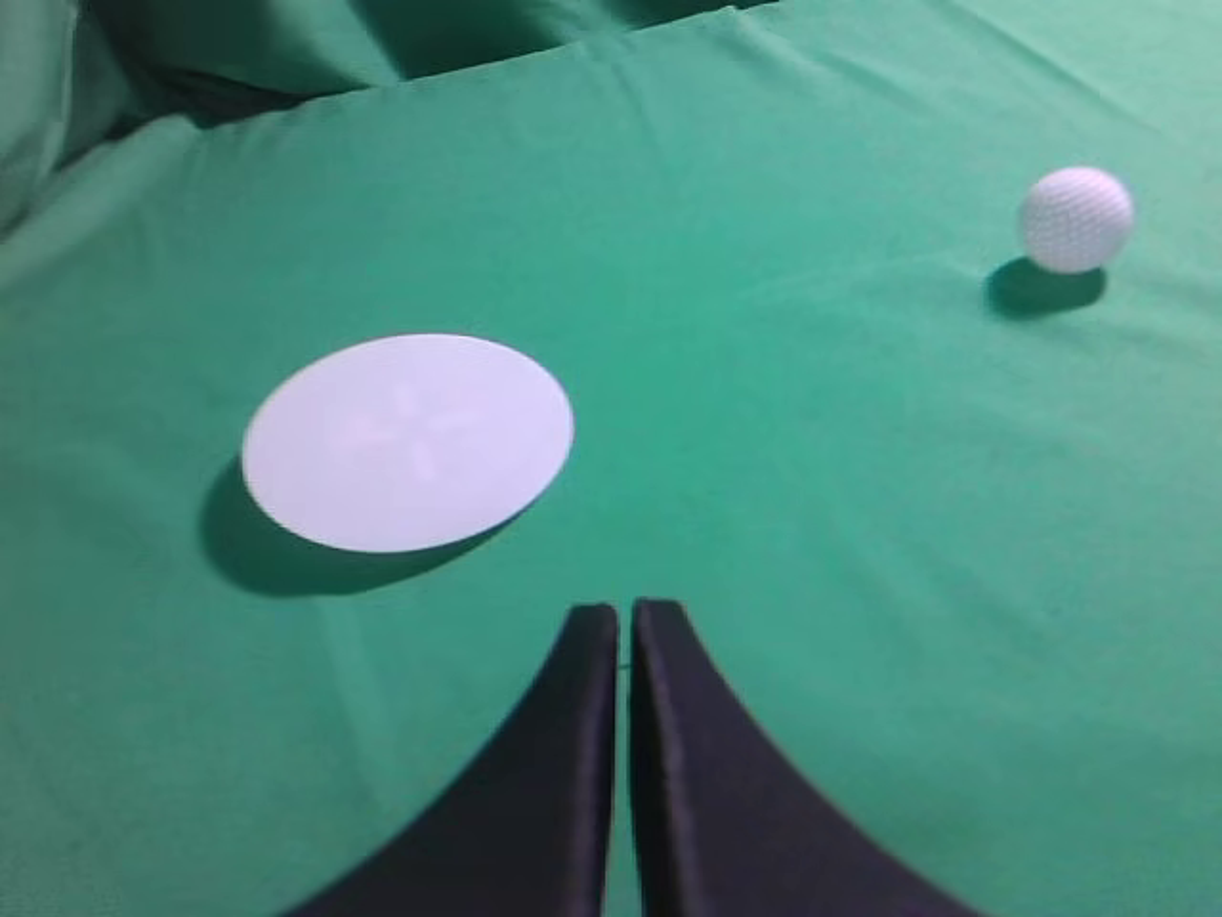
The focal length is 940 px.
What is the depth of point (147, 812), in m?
0.258
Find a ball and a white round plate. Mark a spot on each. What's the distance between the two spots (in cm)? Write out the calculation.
Ball: at (1075, 218), depth ≈ 35.5 cm
White round plate: at (413, 440), depth ≈ 35.0 cm
Gap in the image plane ≈ 26.1 cm
Depth gap = 35.5 - 35.0 = 0.5 cm
Straight-line distance = √(gap in the image plane² + depth gap²) = √(26.1² + 0.5²) = 26.1 cm
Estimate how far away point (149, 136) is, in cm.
63.8
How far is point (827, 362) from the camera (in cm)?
36.0
